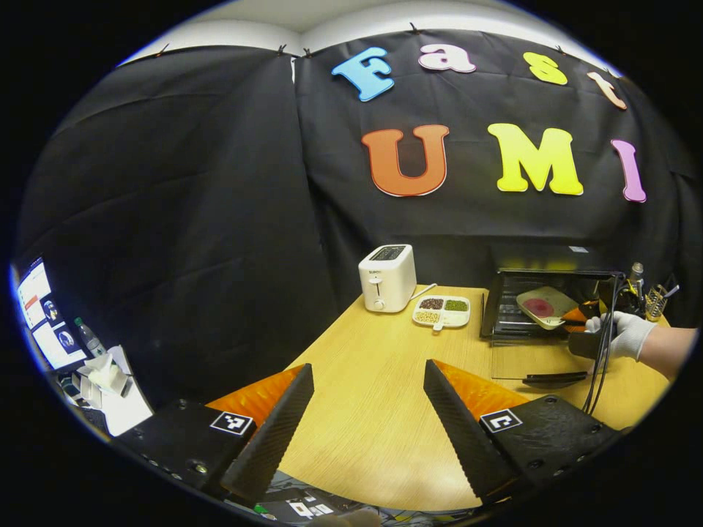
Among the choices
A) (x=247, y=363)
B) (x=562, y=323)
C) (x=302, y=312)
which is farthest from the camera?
(x=302, y=312)

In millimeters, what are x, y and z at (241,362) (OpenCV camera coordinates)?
(-378, 373, 660)

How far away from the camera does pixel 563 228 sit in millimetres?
533

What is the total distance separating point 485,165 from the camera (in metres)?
0.612

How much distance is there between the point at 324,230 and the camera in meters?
0.887

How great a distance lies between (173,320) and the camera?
1.633ft

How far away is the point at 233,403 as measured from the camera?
8.5 centimetres

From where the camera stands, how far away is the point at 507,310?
440 millimetres

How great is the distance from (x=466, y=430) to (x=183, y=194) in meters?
0.728

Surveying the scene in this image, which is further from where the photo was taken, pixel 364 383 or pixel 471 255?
pixel 471 255

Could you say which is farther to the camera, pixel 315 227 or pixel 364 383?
pixel 315 227

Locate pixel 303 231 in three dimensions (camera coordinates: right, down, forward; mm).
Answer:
(-172, -128, 814)

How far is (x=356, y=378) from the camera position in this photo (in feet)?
1.308

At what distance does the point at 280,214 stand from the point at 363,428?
27.75 inches

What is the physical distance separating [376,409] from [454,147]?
2.768 ft

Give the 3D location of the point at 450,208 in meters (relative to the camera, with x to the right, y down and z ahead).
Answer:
(0.328, -0.210, 0.712)

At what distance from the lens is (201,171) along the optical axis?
0.517m

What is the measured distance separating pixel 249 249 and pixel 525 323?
770mm

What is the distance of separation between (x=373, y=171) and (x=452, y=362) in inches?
27.95

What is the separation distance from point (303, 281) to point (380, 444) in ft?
2.202

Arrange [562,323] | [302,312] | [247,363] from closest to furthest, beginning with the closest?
[562,323], [247,363], [302,312]

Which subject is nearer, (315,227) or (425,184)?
(425,184)

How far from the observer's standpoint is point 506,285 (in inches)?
14.85
